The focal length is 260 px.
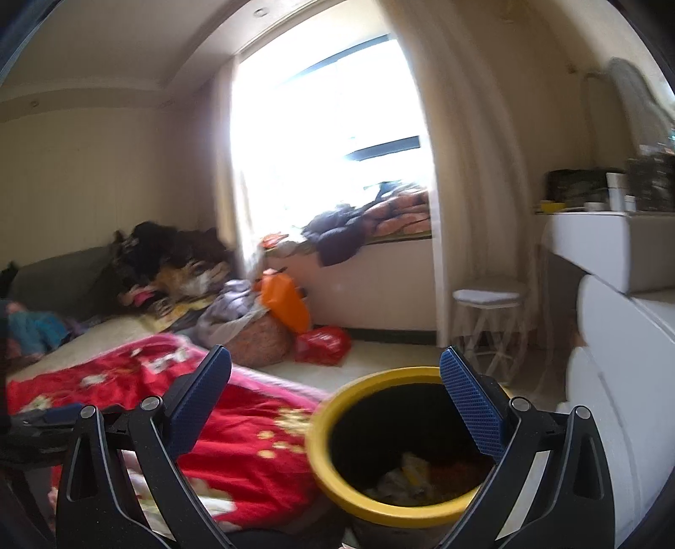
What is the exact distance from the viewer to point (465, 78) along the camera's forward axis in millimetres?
904

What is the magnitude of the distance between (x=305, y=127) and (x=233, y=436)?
2.763 meters

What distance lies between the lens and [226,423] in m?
0.321

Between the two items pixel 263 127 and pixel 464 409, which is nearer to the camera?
pixel 464 409

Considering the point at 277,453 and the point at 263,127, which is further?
the point at 263,127

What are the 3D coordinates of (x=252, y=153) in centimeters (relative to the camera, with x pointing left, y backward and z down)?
(72.8, -199.2, -107.6)

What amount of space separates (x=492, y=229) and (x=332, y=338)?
1126mm

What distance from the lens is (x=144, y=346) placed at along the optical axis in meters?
0.608

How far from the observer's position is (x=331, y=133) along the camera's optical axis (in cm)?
226.1

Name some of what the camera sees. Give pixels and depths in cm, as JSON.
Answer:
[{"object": "yellow-rimmed bin", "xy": [405, 444], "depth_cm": 36.7}]

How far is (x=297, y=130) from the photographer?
244.5 cm

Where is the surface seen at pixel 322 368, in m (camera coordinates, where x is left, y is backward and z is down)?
(0.075, -1.451, 0.537)

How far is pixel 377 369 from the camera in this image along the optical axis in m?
1.350

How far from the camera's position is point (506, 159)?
95.0 centimetres

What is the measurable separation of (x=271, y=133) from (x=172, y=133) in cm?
118.5

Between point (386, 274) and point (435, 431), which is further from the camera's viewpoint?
point (386, 274)

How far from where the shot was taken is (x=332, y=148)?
7.523ft

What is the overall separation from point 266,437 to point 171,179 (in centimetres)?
287.3
